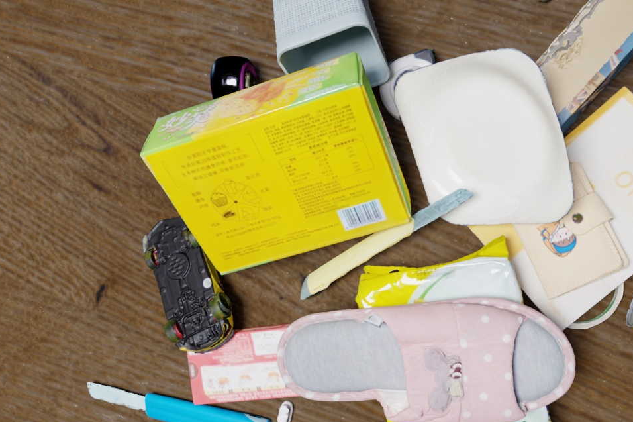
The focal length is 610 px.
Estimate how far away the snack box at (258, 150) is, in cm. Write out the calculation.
Edge pixels: (173, 205), (388, 133)
Actual size ≈ 21.8 cm
Size in pixels = sqrt((388 - 173)^2 + (205 - 133)^2) = 227 px
Depth = focal length * actual size / size in pixels = 610 * 21.8 / 227 = 58.6 cm
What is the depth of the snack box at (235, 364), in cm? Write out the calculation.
Edge pixels: (193, 402), (287, 325)
Actual size ≈ 13.2 cm
Size in pixels = sqrt((287 - 193)^2 + (402 - 325)^2) = 122 px
Depth = focal length * actual size / size in pixels = 610 * 13.2 / 122 = 66.0 cm
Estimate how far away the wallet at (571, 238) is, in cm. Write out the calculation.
Edge pixels: (570, 162), (621, 269)
Actual size ≈ 11.4 cm
Size in pixels = sqrt((621 - 570)^2 + (269 - 162)^2) = 119 px
Depth = focal length * actual size / size in pixels = 610 * 11.4 / 119 = 58.4 cm
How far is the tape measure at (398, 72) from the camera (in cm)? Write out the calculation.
Edge pixels: (430, 49), (390, 114)
Actual size ≈ 7.8 cm
Size in pixels = sqrt((430 - 390)^2 + (114 - 49)^2) = 76 px
Depth = focal length * actual size / size in pixels = 610 * 7.8 / 76 = 62.6 cm
